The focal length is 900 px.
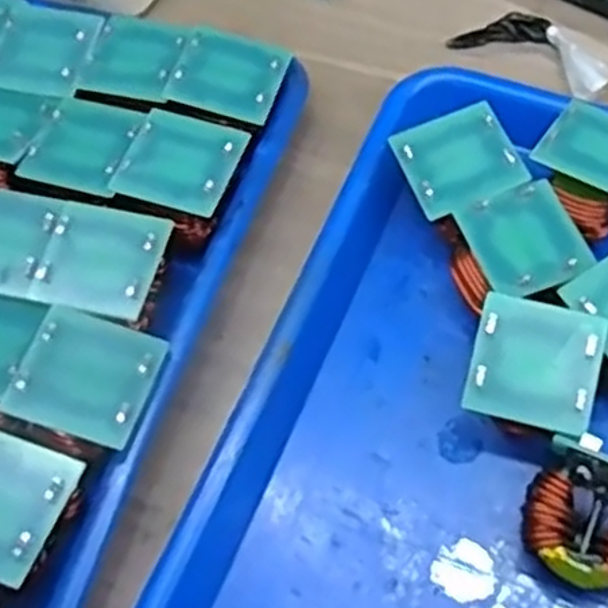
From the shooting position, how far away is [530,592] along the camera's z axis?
0.337m

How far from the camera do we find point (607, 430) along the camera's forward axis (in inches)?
14.08

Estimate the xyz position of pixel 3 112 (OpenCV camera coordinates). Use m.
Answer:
(-0.136, -0.089, 0.430)

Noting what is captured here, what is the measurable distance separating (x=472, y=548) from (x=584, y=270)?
4.55 inches

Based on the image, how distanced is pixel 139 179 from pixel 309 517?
15.8 cm

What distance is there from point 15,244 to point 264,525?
154mm

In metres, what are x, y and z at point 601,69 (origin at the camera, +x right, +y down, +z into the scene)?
(0.146, -0.115, 0.418)

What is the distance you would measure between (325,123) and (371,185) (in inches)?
2.83

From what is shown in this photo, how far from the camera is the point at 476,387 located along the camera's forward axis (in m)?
0.331

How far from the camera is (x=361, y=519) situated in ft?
1.181

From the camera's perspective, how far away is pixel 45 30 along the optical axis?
0.444m

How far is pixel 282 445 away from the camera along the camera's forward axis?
0.374 m

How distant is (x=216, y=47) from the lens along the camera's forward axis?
16.30 inches

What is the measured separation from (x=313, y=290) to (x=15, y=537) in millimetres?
139

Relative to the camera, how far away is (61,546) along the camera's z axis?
35.8cm

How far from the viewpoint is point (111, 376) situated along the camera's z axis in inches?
13.90

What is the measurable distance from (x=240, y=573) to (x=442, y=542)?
3.04 inches

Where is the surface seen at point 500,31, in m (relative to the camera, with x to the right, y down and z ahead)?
(0.103, -0.143, 0.451)
